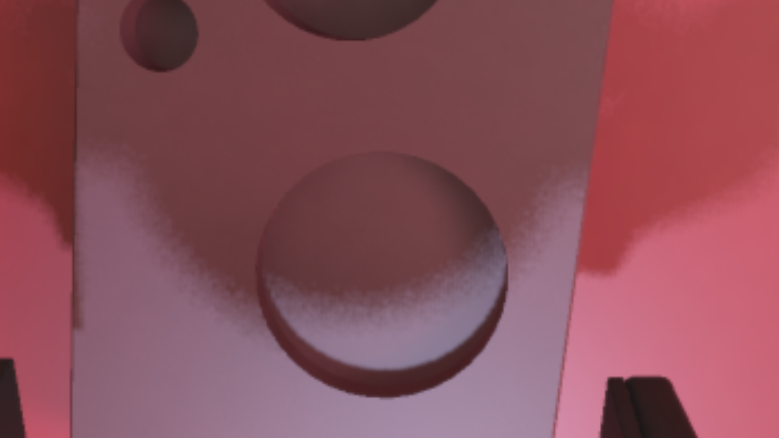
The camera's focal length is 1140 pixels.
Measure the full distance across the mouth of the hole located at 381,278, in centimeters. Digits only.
3.4
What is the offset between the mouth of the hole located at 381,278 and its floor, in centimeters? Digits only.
0.5
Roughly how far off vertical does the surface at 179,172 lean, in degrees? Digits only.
90
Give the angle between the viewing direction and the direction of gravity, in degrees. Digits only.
10
